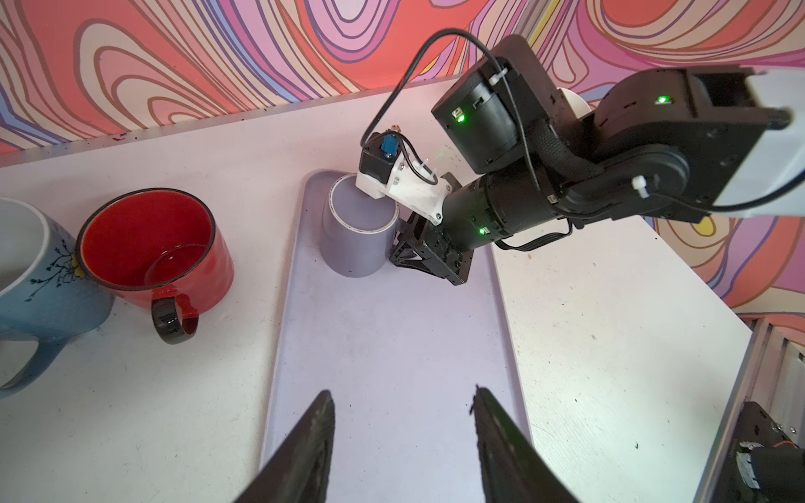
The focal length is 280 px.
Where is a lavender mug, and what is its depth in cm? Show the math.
Position in the image: (357, 237)
Opposite edges: (322, 216), (393, 240)
Span in pixels = √((393 − 322)² + (240 − 216)²) = 75 px
Actual span ≈ 7.9 cm
Depth = focal length × actual span ÷ span in pixels = 280 × 7.9 ÷ 75 = 29.5 cm
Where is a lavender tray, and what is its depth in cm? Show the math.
Position in the image: (383, 348)
Opposite edges: (279, 330), (515, 367)
Span in pixels = √((515 − 279)² + (367 − 330)²) = 239 px
Actual span ≈ 27.6 cm
Depth = focal length × actual span ÷ span in pixels = 280 × 27.6 ÷ 239 = 32.3 cm
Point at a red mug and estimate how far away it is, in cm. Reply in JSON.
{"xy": [148, 248], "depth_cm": 27.1}
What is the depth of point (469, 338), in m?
0.348
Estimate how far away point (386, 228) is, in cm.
29.0
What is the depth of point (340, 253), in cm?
31.1
